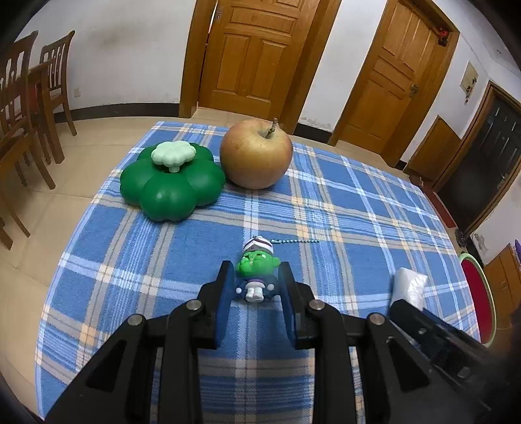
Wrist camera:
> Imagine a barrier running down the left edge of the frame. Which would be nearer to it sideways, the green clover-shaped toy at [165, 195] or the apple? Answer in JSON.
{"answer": "the green clover-shaped toy"}
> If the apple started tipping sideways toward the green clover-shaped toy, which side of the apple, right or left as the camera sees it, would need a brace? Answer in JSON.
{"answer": "left"}
